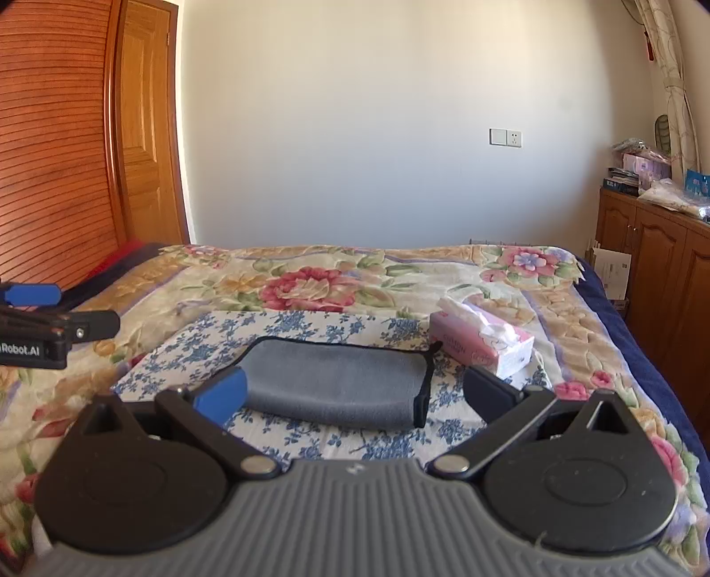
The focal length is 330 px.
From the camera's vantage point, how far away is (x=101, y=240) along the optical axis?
84.9 cm

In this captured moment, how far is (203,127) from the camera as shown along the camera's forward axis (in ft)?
5.61

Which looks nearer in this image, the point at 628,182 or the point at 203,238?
the point at 628,182

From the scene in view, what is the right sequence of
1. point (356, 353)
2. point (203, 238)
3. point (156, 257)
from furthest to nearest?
1. point (203, 238)
2. point (156, 257)
3. point (356, 353)

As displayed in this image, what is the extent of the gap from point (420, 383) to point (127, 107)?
6.447 feet

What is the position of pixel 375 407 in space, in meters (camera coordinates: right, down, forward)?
(0.022, 0.139, 0.373)

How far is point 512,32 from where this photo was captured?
117.1 cm

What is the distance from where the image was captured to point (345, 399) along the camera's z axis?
16.15 inches

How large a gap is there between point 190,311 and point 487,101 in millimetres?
1608

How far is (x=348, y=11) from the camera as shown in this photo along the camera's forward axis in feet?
4.25

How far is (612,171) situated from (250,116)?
205.0cm

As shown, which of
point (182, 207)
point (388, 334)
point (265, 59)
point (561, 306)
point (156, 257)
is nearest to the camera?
point (388, 334)

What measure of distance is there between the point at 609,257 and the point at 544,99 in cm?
86.8

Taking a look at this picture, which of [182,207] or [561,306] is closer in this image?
[561,306]

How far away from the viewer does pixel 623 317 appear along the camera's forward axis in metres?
1.17

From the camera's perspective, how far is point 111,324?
0.539ft

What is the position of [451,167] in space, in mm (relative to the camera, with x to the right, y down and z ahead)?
(485, -636, 1560)

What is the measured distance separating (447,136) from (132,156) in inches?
67.25

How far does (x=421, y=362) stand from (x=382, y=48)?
5.342 ft

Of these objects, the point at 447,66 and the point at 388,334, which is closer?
the point at 388,334

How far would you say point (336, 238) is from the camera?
1.85 meters

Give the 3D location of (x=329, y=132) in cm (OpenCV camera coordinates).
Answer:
(-14.4, -84.4, 161.0)

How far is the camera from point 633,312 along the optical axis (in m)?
1.09
